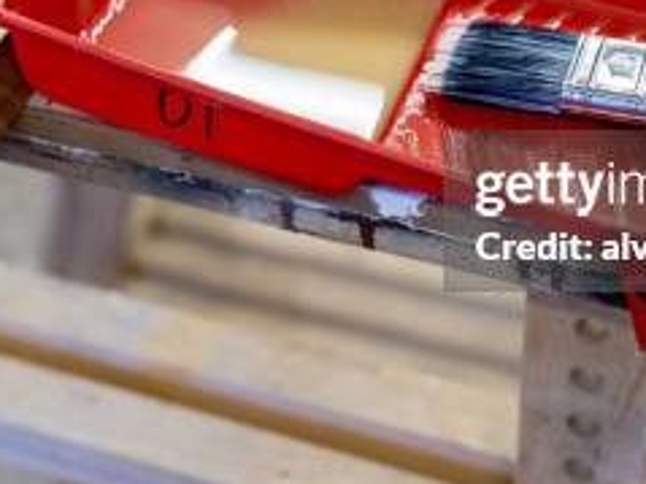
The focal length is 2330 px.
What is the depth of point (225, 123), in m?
0.974
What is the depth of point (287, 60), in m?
1.051
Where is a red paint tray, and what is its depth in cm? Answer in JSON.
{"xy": [306, 12], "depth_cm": 107.5}
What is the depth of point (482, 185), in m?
0.947
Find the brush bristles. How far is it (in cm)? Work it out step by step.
Location: (504, 66)
Edge pixels: (428, 63), (568, 68)
Size in the image = √((568 - 428)² + (68 - 63)²) = 140 px
Actual size ≈ 5.9 cm
Depth = focal length · actual size / size in the image = 2330 · 5.9 / 140 = 98.2 cm
